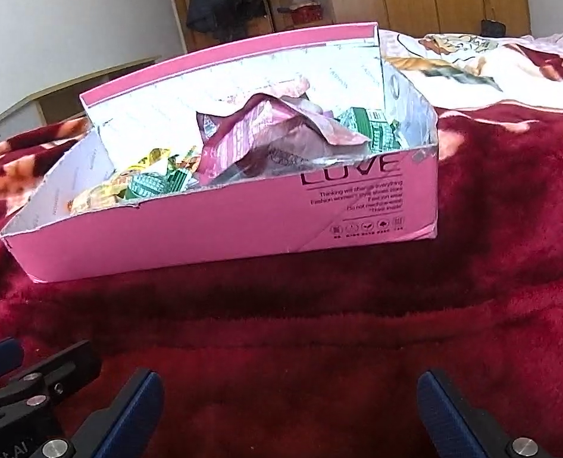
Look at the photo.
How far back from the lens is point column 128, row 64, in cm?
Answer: The camera is 178.7 centimeters from point column 128, row 64.
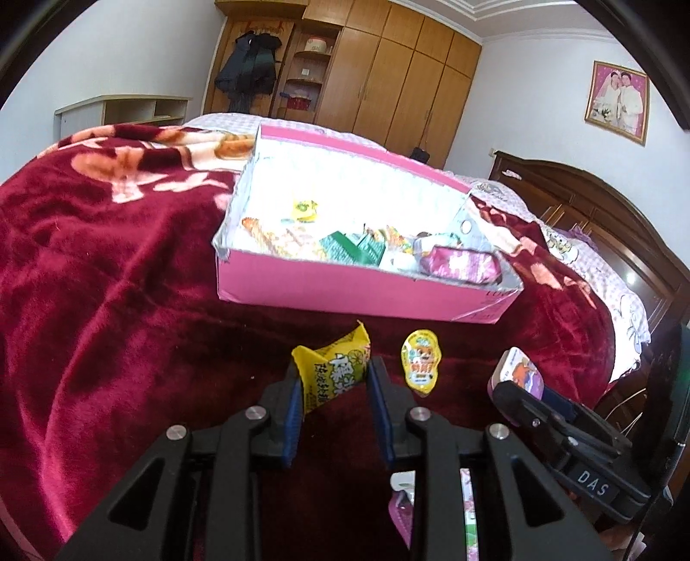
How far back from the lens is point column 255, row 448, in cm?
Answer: The camera is 6.7 centimeters from point column 255, row 448.
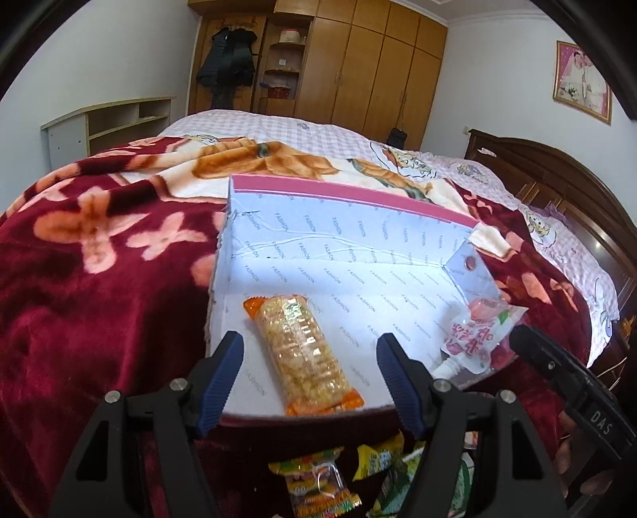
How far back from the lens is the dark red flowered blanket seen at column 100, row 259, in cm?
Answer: The camera is 19.8 centimeters from the dark red flowered blanket seen at column 100, row 259.
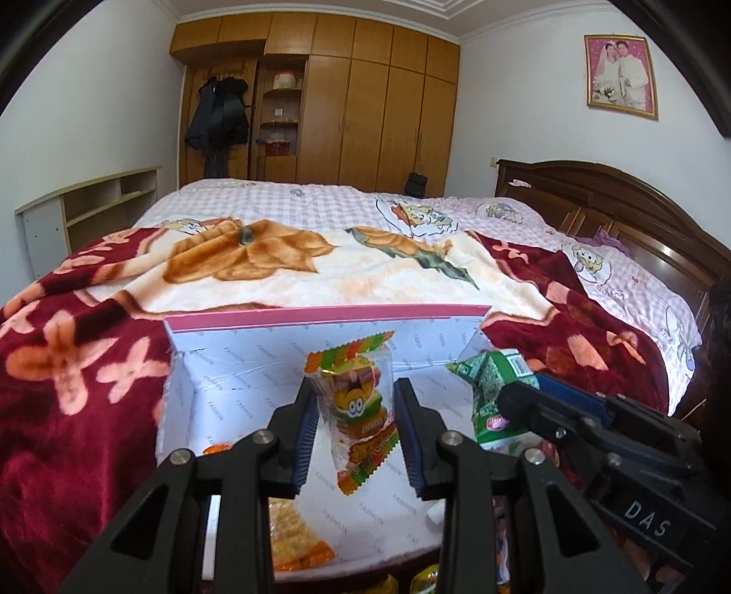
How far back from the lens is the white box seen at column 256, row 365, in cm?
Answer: The camera is 22.4 centimeters from the white box seen at column 256, row 365.
